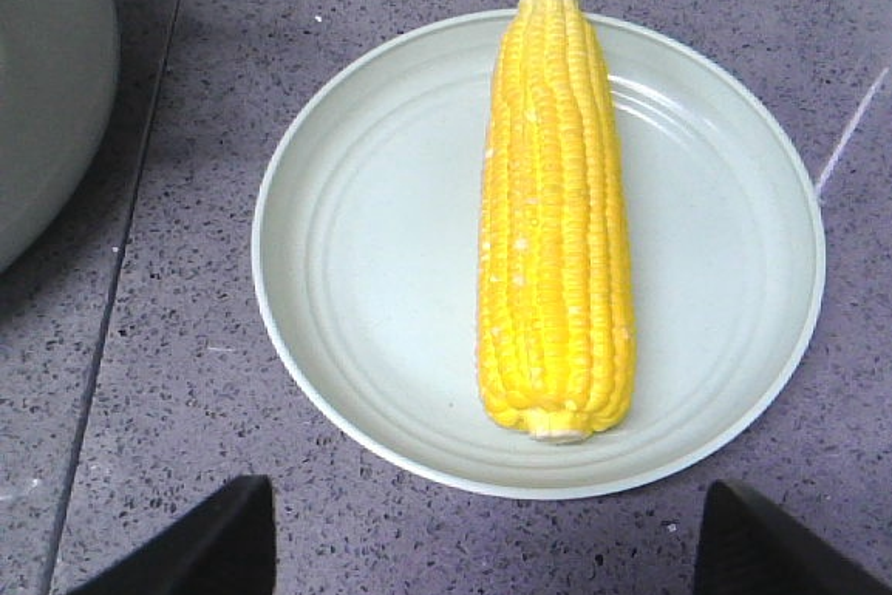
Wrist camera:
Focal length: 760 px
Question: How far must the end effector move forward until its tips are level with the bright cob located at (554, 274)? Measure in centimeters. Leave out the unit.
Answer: 12.1

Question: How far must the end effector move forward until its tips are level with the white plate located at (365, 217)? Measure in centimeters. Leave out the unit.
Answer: 18.4

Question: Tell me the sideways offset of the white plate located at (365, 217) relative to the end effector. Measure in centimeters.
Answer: 4.7 to the left

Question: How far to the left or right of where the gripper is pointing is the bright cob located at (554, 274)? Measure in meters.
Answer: 0.019 to the right

